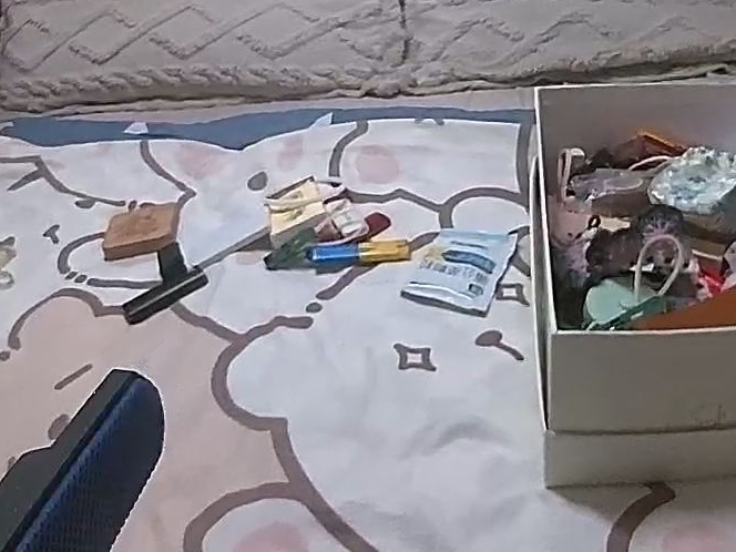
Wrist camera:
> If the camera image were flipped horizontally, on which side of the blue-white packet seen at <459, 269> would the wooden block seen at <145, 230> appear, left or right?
right
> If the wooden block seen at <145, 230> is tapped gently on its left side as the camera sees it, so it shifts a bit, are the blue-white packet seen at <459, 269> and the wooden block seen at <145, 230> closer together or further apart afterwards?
closer together
